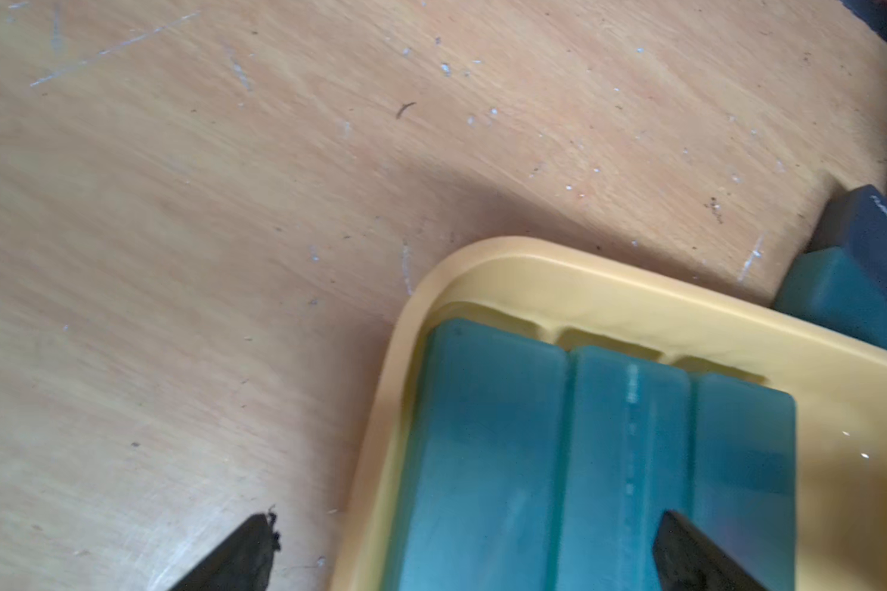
- Relative to the TCP, is the cases at (492, 440) off to the right?
- yes
- With 0.03 metres more along my pointing direction, would I still be short of the cases at (492, 440)?
- yes
